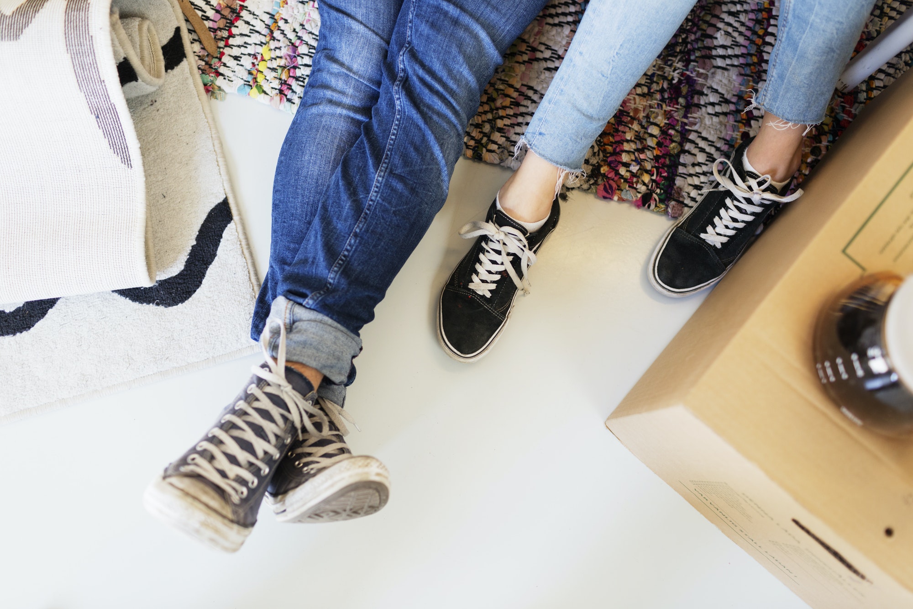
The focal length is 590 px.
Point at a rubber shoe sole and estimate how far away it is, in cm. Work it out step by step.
Location: (337, 493)
Edge pixels: (275, 512), (389, 476)
Size in the image = sqrt((389 - 275)^2 + (512 - 476)^2) = 120 px
Physical size ≈ 15.3 cm
Distance from the camera = focal length * physical size / size in the image = 590 * 15.3 / 120 = 75.2 cm
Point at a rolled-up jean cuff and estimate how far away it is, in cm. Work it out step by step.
Location: (313, 341)
Edge pixels: (270, 307), (350, 370)
Size in the image = sqrt((350 - 270)^2 + (370 - 307)^2) = 102 px
Physical size ≈ 13.8 cm
Distance from the camera = focal length * physical size / size in the image = 590 * 13.8 / 102 = 79.8 cm
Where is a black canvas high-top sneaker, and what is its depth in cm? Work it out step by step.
Location: (234, 457)
Edge pixels: (183, 530), (295, 371)
Size in the image = sqrt((295 - 183)^2 + (530 - 371)^2) = 194 px
Physical size ≈ 24.8 cm
Distance from the camera = focal length * physical size / size in the image = 590 * 24.8 / 194 = 75.4 cm
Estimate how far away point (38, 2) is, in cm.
94.4
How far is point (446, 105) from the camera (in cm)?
86.4
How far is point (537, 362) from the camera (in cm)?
104.7
